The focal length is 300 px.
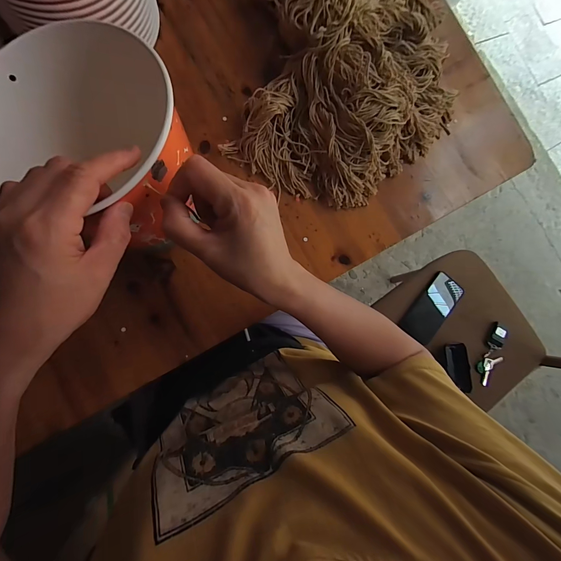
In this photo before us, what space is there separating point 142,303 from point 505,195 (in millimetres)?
1346

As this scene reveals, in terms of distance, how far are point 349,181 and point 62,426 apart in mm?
438

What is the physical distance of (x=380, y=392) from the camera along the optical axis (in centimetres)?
30.4

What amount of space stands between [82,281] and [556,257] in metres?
1.516

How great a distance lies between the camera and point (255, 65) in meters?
0.391

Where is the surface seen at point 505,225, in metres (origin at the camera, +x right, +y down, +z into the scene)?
(0.868, -0.213, 1.159)

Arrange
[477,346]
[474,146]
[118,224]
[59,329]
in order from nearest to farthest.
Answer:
[59,329]
[118,224]
[474,146]
[477,346]

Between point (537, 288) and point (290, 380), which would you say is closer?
point (290, 380)

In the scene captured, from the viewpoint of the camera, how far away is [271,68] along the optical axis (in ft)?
1.281

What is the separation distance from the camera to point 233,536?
197 mm

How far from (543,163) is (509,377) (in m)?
1.029

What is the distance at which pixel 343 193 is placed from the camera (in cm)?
37.6

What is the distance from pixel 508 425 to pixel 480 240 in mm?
705

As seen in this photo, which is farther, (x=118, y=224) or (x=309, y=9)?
(x=309, y=9)

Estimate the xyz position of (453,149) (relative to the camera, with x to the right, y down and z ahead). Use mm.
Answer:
(240, -182, 415)

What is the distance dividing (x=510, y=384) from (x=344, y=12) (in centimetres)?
77.3

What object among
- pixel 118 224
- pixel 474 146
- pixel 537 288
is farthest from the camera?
pixel 537 288

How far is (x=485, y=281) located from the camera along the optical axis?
2.270ft

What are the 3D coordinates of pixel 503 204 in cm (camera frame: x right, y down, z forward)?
(85.5, -29.0, 114.8)

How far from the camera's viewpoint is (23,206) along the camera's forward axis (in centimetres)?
16.8

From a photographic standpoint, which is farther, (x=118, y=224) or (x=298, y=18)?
(x=298, y=18)

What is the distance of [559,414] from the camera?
1.132 meters

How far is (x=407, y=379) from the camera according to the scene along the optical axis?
300 mm
